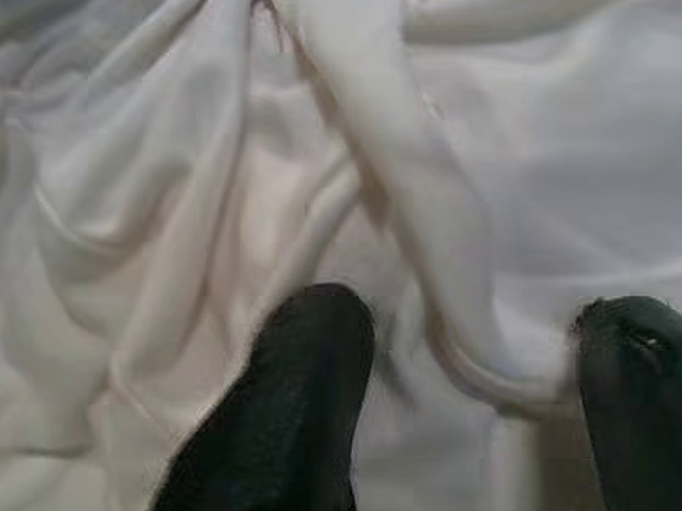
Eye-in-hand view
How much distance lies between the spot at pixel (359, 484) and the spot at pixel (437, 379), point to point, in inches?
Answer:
0.8
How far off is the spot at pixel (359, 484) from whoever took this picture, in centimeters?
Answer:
10.8
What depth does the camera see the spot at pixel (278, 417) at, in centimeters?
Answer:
7.2
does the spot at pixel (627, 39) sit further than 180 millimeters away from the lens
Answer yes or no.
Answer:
No.
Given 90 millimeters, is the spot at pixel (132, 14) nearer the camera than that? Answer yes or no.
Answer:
No.
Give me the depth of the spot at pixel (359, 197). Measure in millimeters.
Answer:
119
